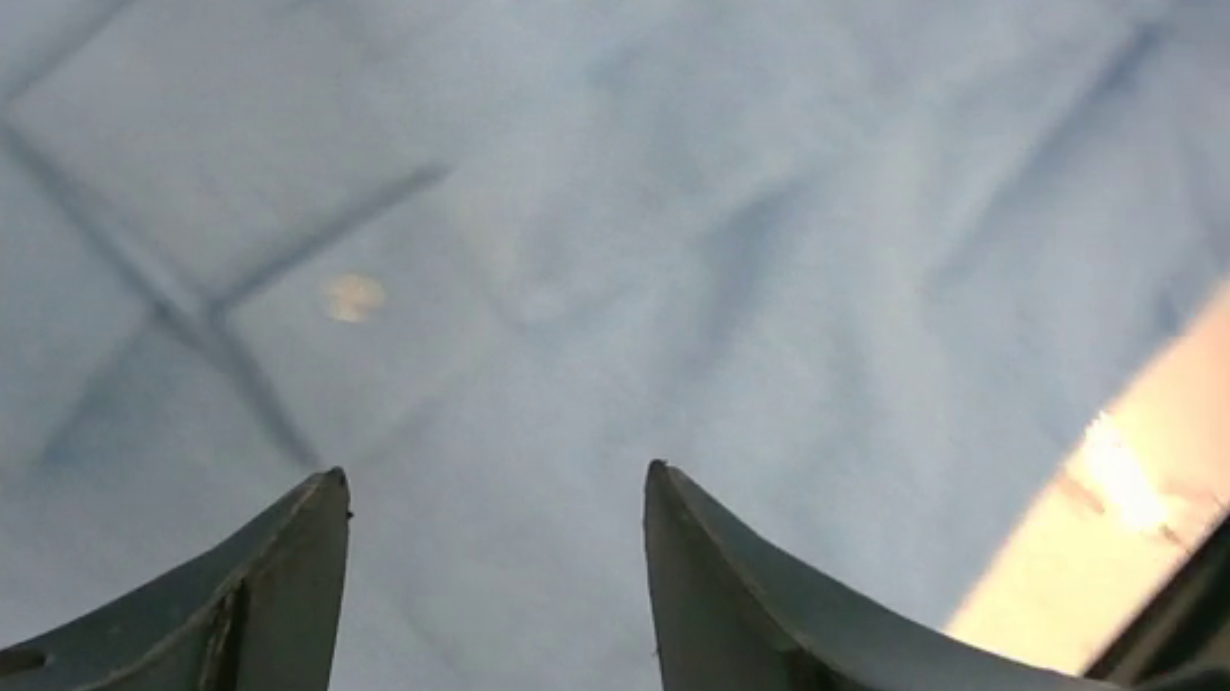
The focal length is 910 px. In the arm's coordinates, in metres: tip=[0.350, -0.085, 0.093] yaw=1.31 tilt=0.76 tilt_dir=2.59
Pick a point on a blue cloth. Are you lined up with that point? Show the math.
Blue cloth: pixel (486, 163)
Spot straight below the gripper: (406, 399)
Error right in the image: about 0.021 m
Error up in the image: about 0.058 m
Image right, in the arm's axes = (cos(yaw), sin(yaw)) = (cos(1.31), sin(1.31)) = (0.258, 0.966)
Image up, in the arm's axes = (-sin(yaw), cos(yaw)) = (-0.966, 0.258)
Move = error right * image right + error up * image up = 0.021 * (0.258, 0.966) + 0.058 * (-0.966, 0.258) = (-0.051, 0.035) m
Target = tip + move = (0.350, -0.085) + (-0.051, 0.035) = (0.299, -0.050) m
Length of the move = sqrt((-0.051)^2 + 0.035^2) = 0.062 m
Lined up (within 0.02 m)? 0.062 >= 0.02, so no
